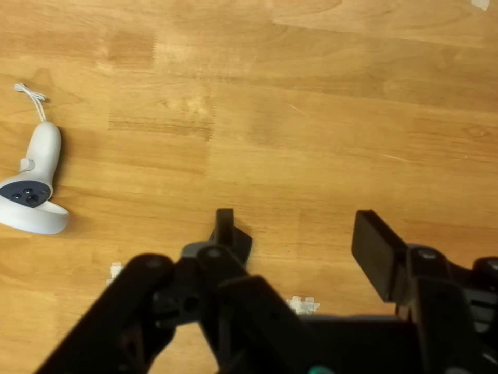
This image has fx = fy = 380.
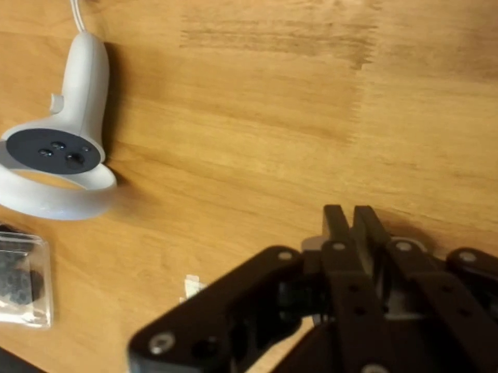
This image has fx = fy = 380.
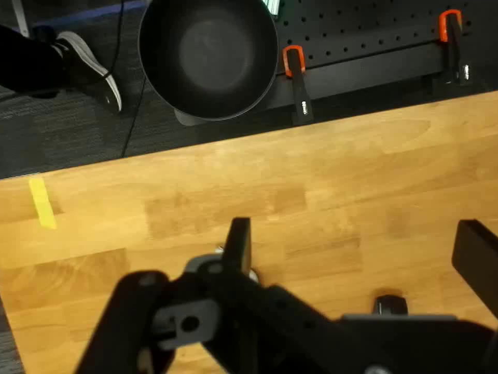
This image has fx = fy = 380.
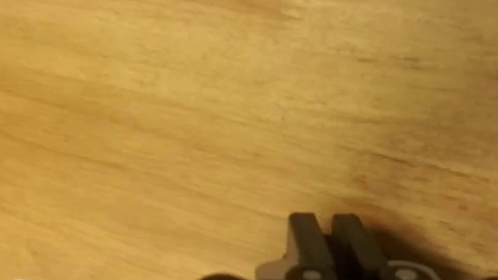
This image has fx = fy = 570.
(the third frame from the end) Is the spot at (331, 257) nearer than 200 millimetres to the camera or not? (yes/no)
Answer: yes
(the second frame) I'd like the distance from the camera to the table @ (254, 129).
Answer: Approximately 273 millimetres.
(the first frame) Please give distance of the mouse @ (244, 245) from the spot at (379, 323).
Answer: Roughly 426 millimetres in a straight line.
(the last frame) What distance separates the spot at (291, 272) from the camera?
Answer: The depth is 128 millimetres.
